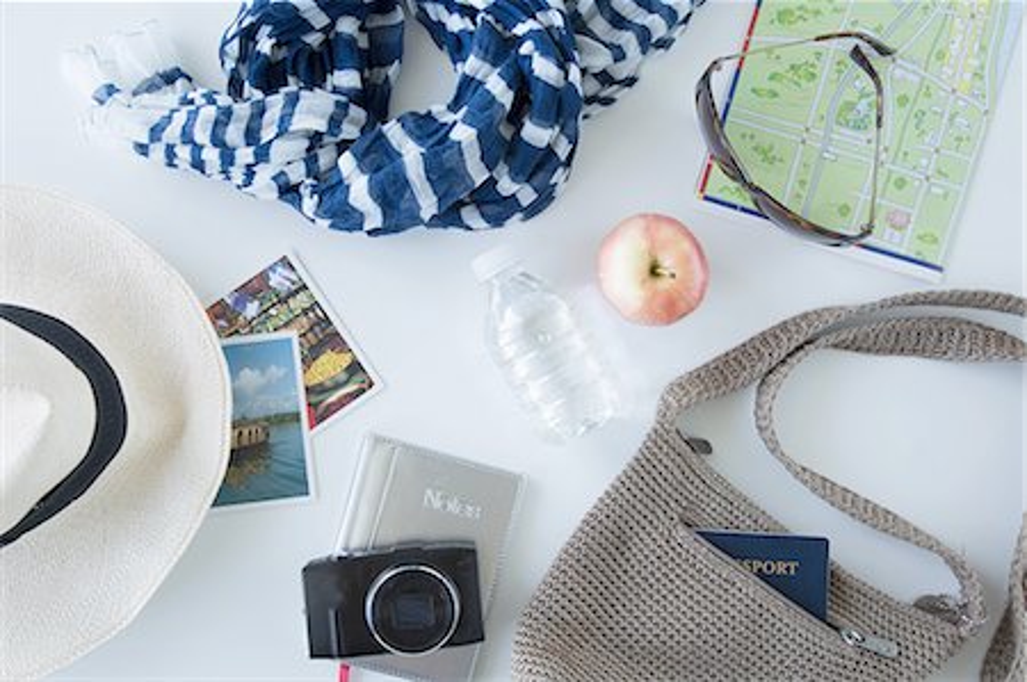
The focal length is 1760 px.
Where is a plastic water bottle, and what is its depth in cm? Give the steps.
Pixel: (542, 350)
Opposite edges: (487, 252), (589, 429)
Apparent size = √((589 − 487)² + (429 − 252)²) = 204 px
True size ≈ 13.5 cm
Depth = focal length × true size ÷ apparent size = 1760 × 13.5 ÷ 204 = 116.5 cm
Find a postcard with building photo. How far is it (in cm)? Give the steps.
Pixel: (265, 423)
Opposite edges: (265, 334), (268, 500)
Apparent size = √((268 − 265)² + (500 − 334)²) = 166 px
True size ≈ 10.6 cm
Depth = focal length × true size ÷ apparent size = 1760 × 10.6 ÷ 166 = 112.4 cm
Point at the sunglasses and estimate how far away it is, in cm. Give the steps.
Pixel: (745, 179)
Opposite edges: (783, 229), (804, 39)
Apparent size = √((804 − 783)² + (229 − 39)²) = 191 px
True size ≈ 12.0 cm
Depth = focal length × true size ÷ apparent size = 1760 × 12.0 ÷ 191 = 110.6 cm
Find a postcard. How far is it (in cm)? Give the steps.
Pixel: (311, 329)
Opposite edges: (247, 281), (361, 400)
Apparent size = √((361 − 247)² + (400 − 281)²) = 165 px
True size ≈ 10.5 cm
Depth = focal length × true size ÷ apparent size = 1760 × 10.5 ÷ 165 = 112.0 cm
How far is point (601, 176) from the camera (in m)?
1.15
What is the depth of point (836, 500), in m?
1.13
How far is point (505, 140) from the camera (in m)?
1.10
